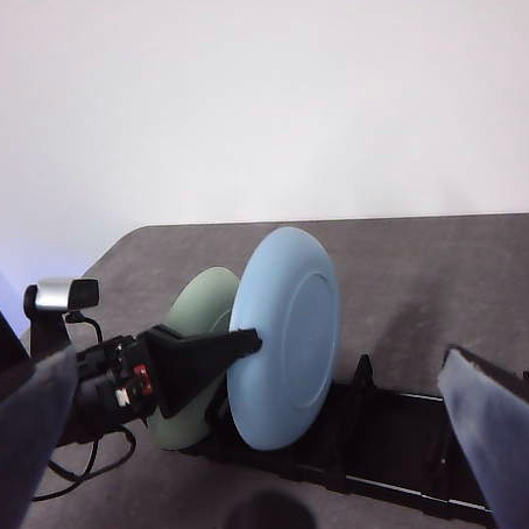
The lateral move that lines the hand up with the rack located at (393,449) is 0.13 meters right.
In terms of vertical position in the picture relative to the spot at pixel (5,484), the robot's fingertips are further up.
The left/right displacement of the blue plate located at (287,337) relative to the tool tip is 0.02 meters right.
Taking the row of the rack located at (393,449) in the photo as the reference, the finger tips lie above it.
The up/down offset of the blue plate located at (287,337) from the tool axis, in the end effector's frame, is 0.14 meters down.
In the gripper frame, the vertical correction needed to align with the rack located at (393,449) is 0.29 meters down.
